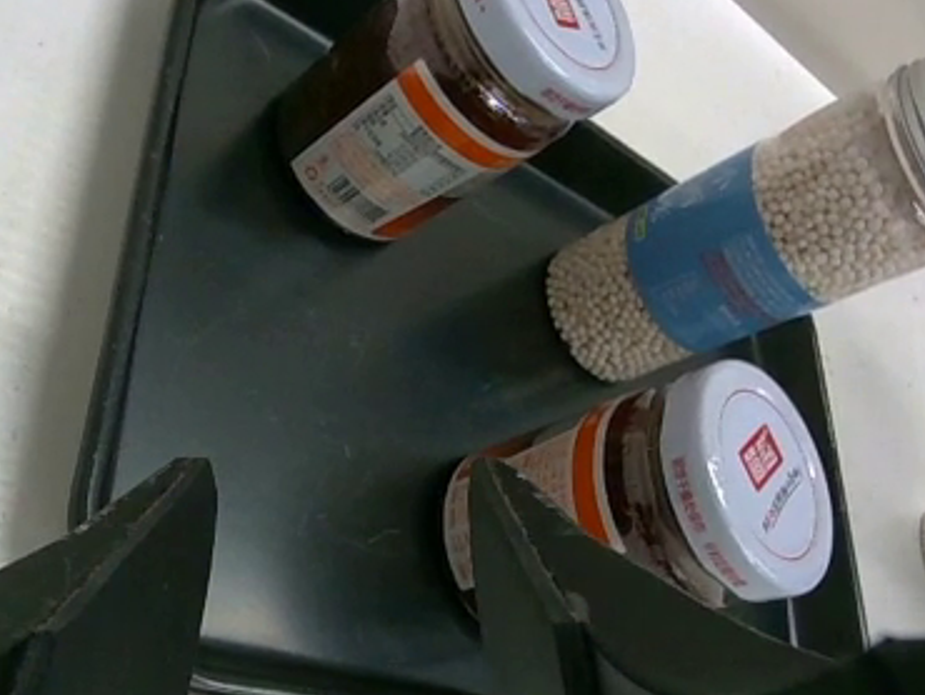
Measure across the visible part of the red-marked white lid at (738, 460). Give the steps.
Physical span ≈ 5.8 cm
Endpoints: (708, 368), (784, 596)
Span in the image = √((784 - 708)² + (596 - 368)²) = 240 px
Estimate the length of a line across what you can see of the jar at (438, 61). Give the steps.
Physical span ≈ 5.9 cm
Endpoints: (384, 1), (526, 159)
Span in the image = √((526 - 384)² + (159 - 1)²) = 212 px
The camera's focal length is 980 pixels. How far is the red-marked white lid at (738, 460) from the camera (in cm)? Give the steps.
Depth = focal length · physical span / span in the image = 980 · 5.8 / 240 = 23.7 cm
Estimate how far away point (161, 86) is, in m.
0.254
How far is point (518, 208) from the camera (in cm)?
38.0
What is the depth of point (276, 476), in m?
0.265
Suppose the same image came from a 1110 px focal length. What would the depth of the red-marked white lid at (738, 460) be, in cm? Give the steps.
Depth = focal length · physical span / span in the image = 1110 · 5.8 / 240 = 26.8 cm
